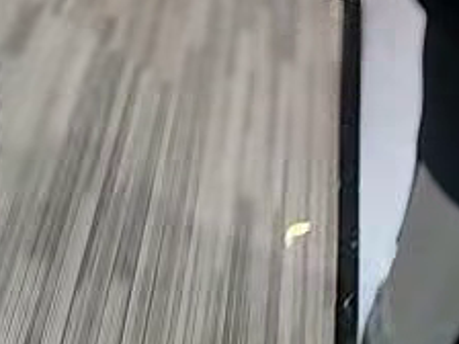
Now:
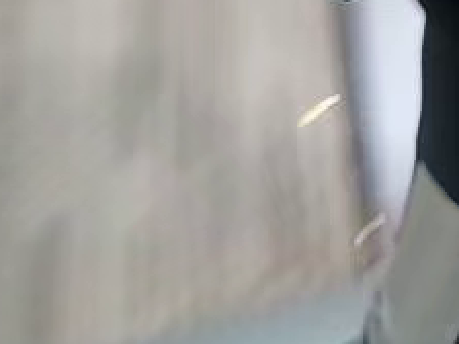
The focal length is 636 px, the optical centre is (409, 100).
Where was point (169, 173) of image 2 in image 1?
[60, 309]
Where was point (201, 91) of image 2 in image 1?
[133, 211]
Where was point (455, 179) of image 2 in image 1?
on the gripper
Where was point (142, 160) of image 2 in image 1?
[27, 290]
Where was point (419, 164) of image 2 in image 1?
on the gripper
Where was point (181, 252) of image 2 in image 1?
out of view
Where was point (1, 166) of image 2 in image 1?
out of view
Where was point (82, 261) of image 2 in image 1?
out of view
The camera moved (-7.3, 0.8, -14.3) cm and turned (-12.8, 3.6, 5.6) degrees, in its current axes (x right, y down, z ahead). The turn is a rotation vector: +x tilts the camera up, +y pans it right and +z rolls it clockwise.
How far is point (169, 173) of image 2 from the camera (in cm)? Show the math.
Match in image 1: (60, 309)
Lens distortion: small
Without the rotation = (60, 309) rotated by (12.8, -3.6, -5.6) degrees = (42, 199)
Disparity in x = 42 - 169 = -127 px
Pixels from centre = 42 - 409 = -367 px
Depth = (focal length * move right - pixels from centre * move ahead) / disparity = (636 * (-7.3) - (-367) * (-14.3)) / (-127) = (-4642.8 - 5248.1) / (-127) = -9890.9 / (-127) = 77.9 cm
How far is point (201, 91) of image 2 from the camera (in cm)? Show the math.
Match in image 1: (133, 211)
Lens distortion: small
Without the rotation = (133, 211) rotated by (12.8, -3.6, -5.6) degrees = (95, 98)
Disparity in x = 95 - 201 = -106 px
Pixels from centre = 95 - 409 = -314 px
Depth = (focal length * move right - pixels from centre * move ahead) / disparity = (636 * (-7.3) - (-314) * (-14.3)) / (-106) = (-4642.8 - 4490.2) / (-106) = -9133 / (-106) = 86.2 cm
